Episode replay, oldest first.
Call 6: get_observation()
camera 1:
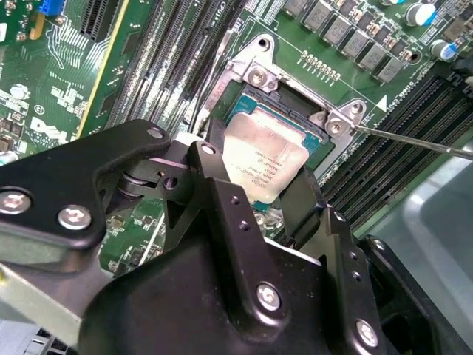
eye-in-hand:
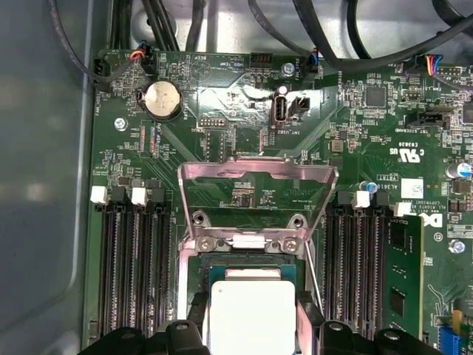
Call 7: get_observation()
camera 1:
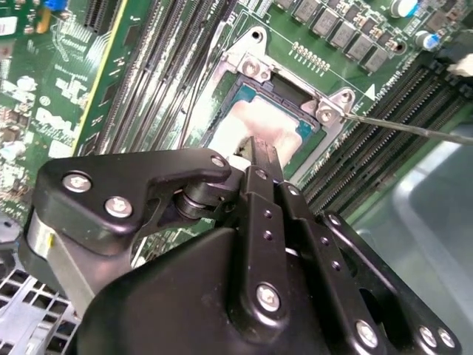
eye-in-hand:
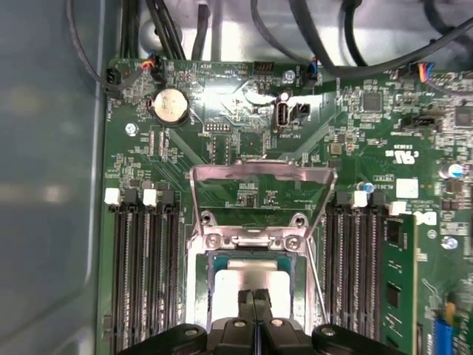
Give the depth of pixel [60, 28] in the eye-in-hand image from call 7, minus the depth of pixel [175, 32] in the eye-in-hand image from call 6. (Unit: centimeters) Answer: -5.2 centimetres
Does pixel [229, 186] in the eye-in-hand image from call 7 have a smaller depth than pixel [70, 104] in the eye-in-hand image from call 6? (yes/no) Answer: No
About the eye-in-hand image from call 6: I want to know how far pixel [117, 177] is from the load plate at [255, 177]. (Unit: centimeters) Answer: 7.8 centimetres
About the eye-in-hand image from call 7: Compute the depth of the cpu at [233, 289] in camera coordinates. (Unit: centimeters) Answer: 16.7 centimetres
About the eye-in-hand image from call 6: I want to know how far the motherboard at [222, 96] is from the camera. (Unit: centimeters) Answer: 16.9 centimetres
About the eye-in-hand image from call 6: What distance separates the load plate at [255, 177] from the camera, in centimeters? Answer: 16.8 centimetres
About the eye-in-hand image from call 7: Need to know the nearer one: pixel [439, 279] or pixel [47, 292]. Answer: Pixel [47, 292]
